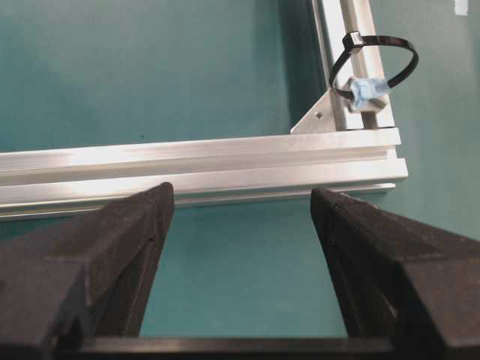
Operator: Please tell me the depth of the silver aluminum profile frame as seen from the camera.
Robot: 24.8 cm
